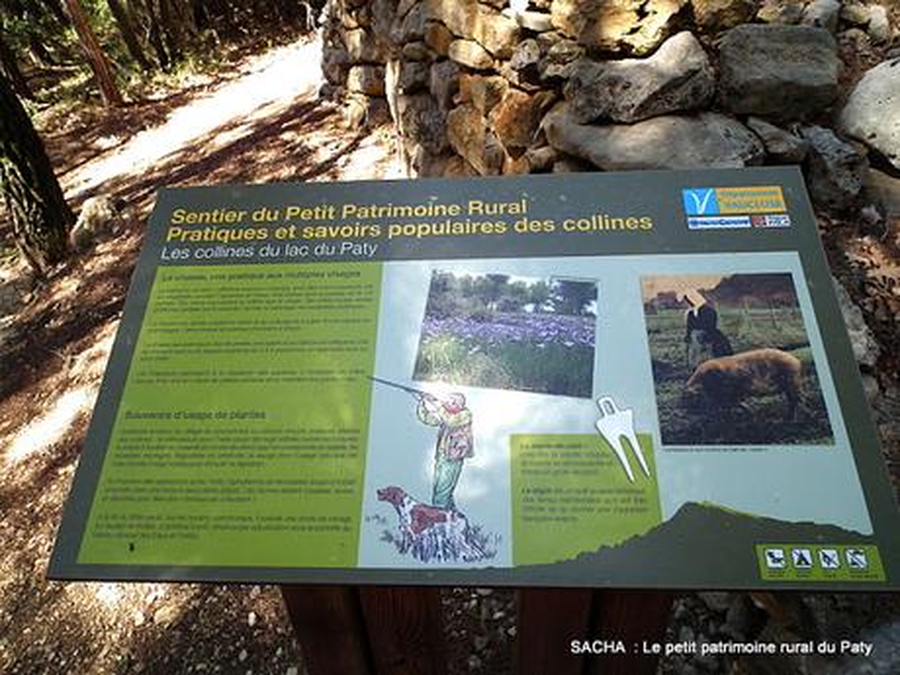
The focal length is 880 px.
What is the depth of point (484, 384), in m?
1.033
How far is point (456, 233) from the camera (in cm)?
112.6
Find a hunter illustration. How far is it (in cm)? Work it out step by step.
Location: (443, 511)
Endpoints: (439, 398), (439, 560)
Span in the image = 560 - 398 = 162 px
True span ≈ 18.1 cm
Depth = focal length * true span / span in the image = 880 * 18.1 / 162 = 98.3 cm
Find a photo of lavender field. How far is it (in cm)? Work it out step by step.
Location: (509, 333)
Endpoints: (423, 327), (593, 339)
Span in the image = sqrt((593 - 423)^2 + (339 - 327)^2) = 170 px
True span ≈ 20.5 cm
Depth = focal length * true span / span in the image = 880 * 20.5 / 170 = 106.1 cm
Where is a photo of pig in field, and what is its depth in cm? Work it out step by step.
Location: (732, 360)
Endpoints: (658, 276), (805, 443)
Span in the image = sqrt((805 - 658)^2 + (443 - 276)^2) = 222 px
True span ≈ 25.7 cm
Depth = focal length * true span / span in the image = 880 * 25.7 / 222 = 101.9 cm
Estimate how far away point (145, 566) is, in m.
0.980
